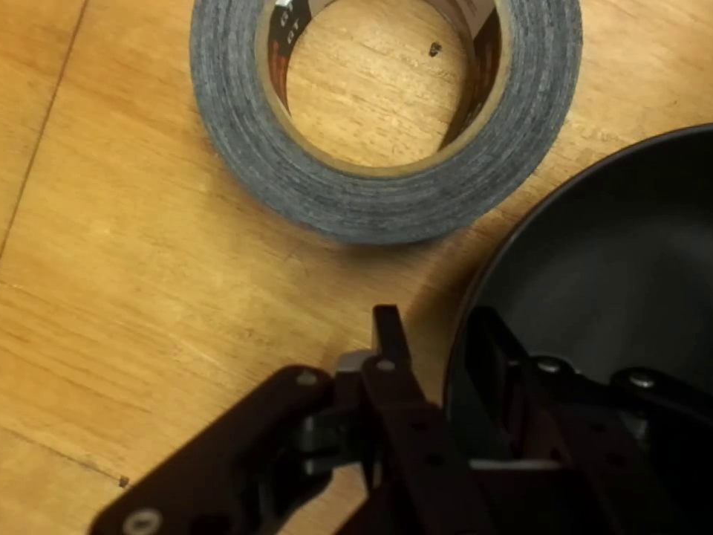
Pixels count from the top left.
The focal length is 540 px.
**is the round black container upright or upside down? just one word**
upright

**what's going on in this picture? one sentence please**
a dark gripper is reaching over a wooden surface with a roll of grey tape and a round black bowl or pan on it.

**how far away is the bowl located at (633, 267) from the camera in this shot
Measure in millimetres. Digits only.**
217

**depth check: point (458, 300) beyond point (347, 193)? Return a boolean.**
true

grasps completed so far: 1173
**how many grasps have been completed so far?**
1173 grasps have been completed so far.

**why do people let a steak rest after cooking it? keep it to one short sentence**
resting helps the meat hold on to its juices when it's cut.

